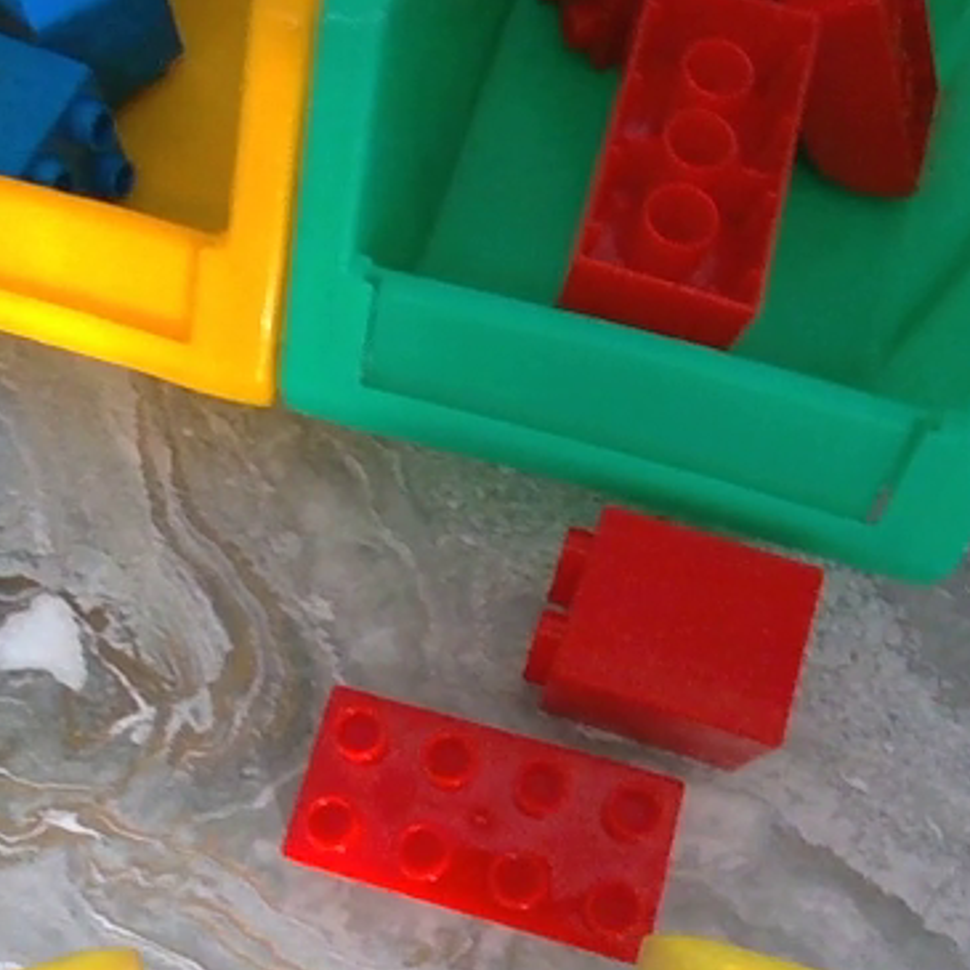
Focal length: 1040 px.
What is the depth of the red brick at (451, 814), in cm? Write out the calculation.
Real size ≈ 6.3 cm
Opposite edges: (306, 774), (665, 873)
Size in pixels = √((665 − 306)² + (873 − 774)²) = 372 px
Depth = focal length × real size / size in pixels = 1040 × 6.3 / 372 = 17.6 cm
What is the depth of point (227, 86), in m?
0.24
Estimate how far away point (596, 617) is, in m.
0.17
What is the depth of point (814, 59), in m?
0.20
